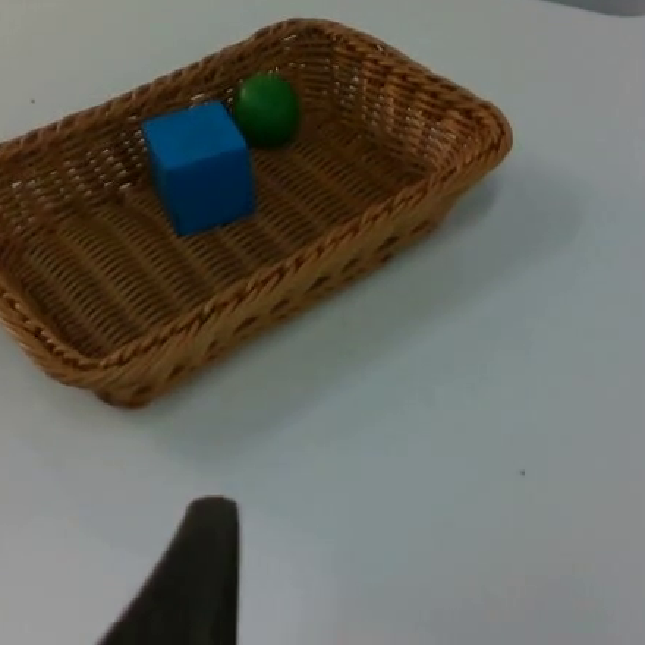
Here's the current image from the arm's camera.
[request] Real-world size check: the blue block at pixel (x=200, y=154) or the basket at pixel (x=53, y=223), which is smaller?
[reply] The blue block.
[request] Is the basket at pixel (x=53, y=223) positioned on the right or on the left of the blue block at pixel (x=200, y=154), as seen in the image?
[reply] Left.
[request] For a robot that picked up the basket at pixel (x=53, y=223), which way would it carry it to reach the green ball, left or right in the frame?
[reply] Right.
